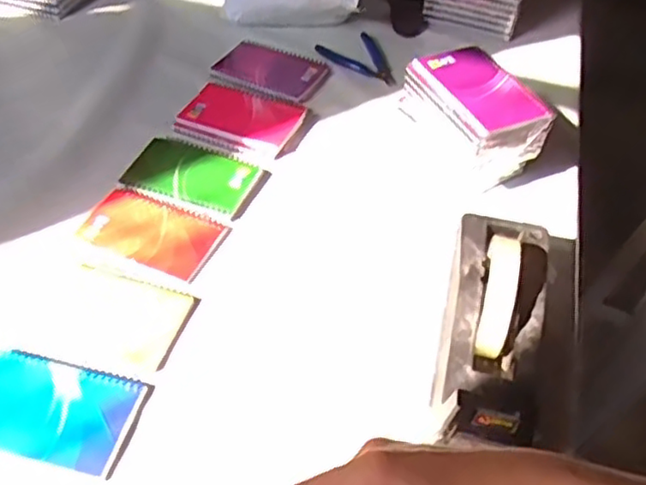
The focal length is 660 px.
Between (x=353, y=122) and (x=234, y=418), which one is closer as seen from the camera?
(x=234, y=418)

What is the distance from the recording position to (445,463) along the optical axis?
0.32 meters

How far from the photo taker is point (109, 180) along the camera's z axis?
69.0 centimetres

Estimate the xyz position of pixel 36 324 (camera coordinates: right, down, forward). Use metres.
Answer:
(-0.244, 0.070, 0.563)

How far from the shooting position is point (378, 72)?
2.833 ft

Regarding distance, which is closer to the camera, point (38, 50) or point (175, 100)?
point (175, 100)

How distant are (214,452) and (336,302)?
165 mm

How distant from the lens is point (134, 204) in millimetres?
666

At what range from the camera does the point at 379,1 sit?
96.0 centimetres

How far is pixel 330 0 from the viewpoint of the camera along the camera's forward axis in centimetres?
85.2

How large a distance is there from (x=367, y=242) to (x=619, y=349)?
0.87m

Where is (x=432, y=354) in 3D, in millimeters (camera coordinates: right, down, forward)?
(86, 88, 524)

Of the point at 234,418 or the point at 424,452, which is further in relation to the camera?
the point at 234,418

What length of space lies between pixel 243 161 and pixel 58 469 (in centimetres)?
37.1

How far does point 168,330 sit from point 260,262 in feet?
0.36

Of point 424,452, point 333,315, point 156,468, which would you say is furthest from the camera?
point 333,315

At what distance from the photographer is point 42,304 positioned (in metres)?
0.57

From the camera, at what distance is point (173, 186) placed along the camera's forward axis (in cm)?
68.4

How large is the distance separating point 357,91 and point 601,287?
0.84 m

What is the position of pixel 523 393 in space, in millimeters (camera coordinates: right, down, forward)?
(142, 108, 472)

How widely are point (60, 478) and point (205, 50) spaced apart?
1.928 feet

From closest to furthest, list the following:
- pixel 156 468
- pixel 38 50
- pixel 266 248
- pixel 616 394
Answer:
pixel 156 468, pixel 266 248, pixel 38 50, pixel 616 394

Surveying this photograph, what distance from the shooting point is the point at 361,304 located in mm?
578
